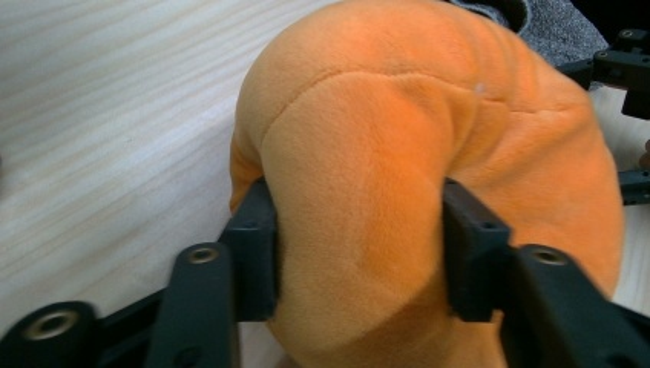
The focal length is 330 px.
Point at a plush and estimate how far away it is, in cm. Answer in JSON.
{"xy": [400, 95], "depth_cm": 8.3}
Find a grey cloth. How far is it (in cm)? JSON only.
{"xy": [548, 22], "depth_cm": 27.2}
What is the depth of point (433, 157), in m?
0.09
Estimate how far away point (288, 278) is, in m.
0.08
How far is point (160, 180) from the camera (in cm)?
13.6
